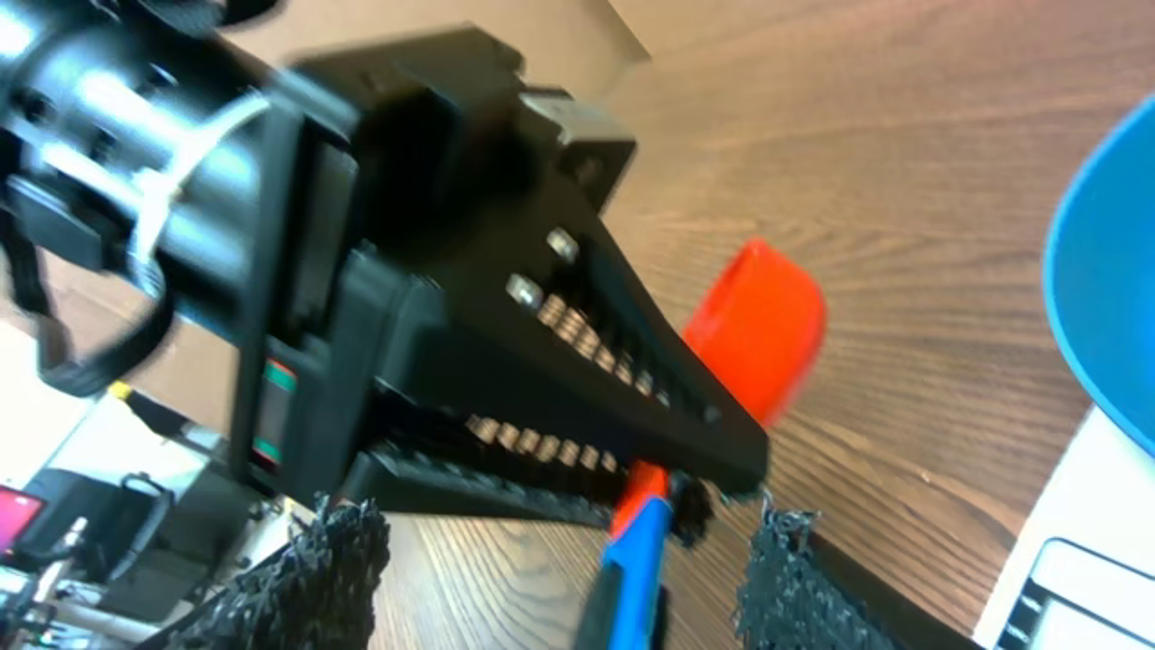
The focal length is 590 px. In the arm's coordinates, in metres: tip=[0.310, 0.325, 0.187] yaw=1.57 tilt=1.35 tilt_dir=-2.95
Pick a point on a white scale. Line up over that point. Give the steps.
White scale: pixel (1083, 587)
Going straight down, the gripper lands at: (604, 557)
Error right in the picture: about 0.059 m
Error up in the picture: about 0.035 m, ignoring height (the point only appears below the landing spot because of the viewpoint)
Picture right, in the arm's axes = (cos(yaw), sin(yaw)) = (cos(1.57), sin(1.57)) = (0.001, 1.000)
Picture up, in the arm's axes = (-sin(yaw), cos(yaw)) = (-1.000, 0.001)
Move = error right * picture right + error up * picture up = 0.059 * (0.001, 1.000) + 0.035 * (-1.000, 0.001) = (-0.035, 0.059) m
Goal = tip + move = (0.310, 0.325) + (-0.035, 0.059) = (0.275, 0.384) m
Distance to move = sqrt((-0.035)^2 + 0.059^2) = 0.069 m
Lined up already (within 0.02 m)? 0.069 >= 0.02, so no
